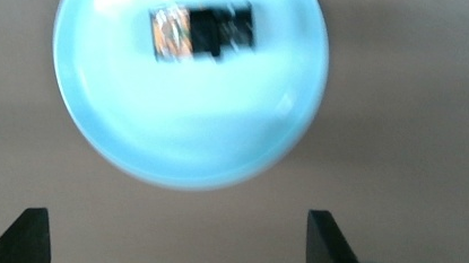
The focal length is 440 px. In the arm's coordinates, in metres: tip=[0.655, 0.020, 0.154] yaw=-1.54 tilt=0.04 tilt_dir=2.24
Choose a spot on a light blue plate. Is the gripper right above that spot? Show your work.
Light blue plate: at (200, 121)
Going straight down, the gripper lands at: (198, 130)
Error right in the image ~ 0.001 m
Error up in the image ~ 0.007 m
Image right, in the arm's axes = (cos(yaw), sin(yaw)) = (cos(-1.54), sin(-1.54)) = (0.031, -1.000)
Image up, in the arm's axes = (-sin(yaw), cos(yaw)) = (1.000, 0.031)
Move = error right * image right + error up * image up = 0.001 * (0.031, -1.000) + 0.007 * (1.000, 0.031) = (0.007, -0.001) m
New position = tip + move = (0.655, 0.020) + (0.007, -0.001) = (0.662, 0.019) m
Length of the move = sqrt(0.007**2 + (-0.001)**2) = 0.007 m
Lined up (within 0.02 m)? 0.007 < 0.02, so yes
